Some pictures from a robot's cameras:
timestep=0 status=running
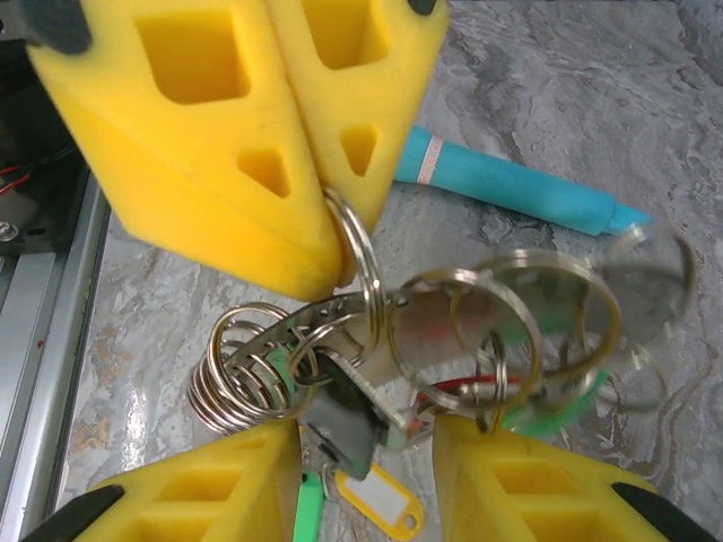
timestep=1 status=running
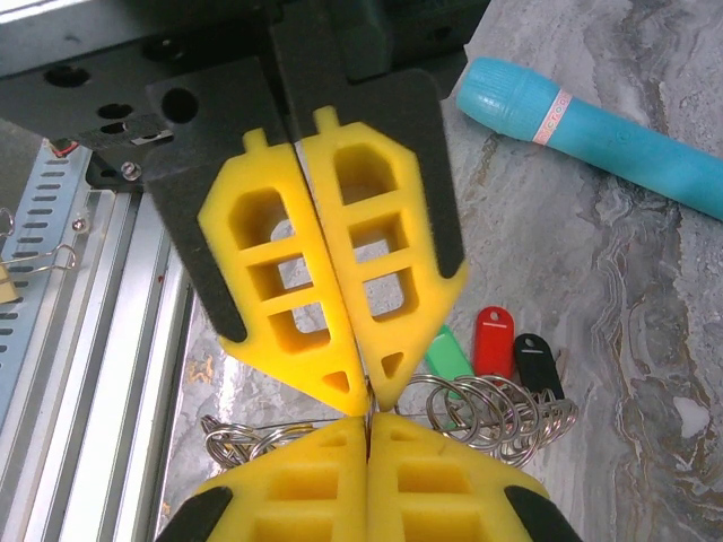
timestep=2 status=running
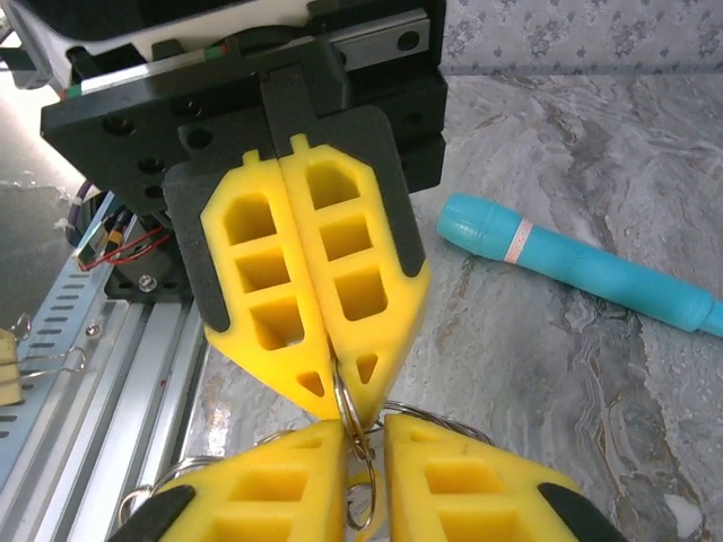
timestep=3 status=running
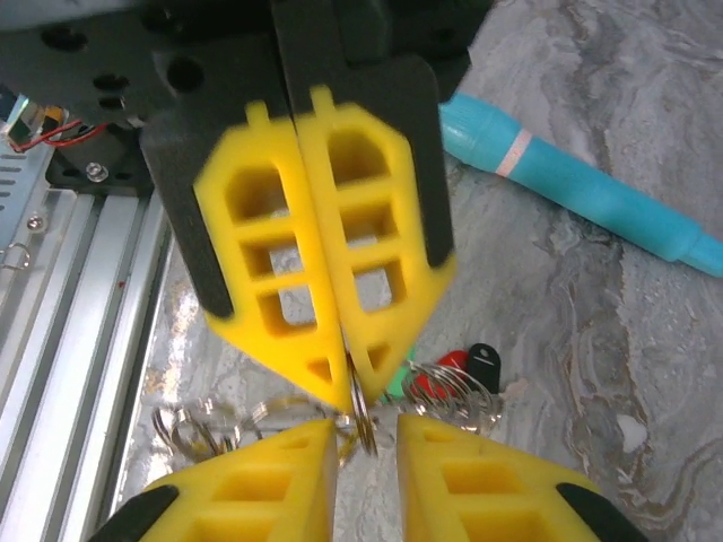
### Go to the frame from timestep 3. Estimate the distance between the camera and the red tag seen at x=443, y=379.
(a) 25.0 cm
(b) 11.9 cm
a

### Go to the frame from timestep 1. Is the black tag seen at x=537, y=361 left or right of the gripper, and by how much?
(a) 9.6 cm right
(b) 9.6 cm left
a

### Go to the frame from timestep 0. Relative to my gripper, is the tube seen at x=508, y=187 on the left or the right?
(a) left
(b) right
b

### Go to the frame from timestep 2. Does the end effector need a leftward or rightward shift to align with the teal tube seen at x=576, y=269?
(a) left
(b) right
b

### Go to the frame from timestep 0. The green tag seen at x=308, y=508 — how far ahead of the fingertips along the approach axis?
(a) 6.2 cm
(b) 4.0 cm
a

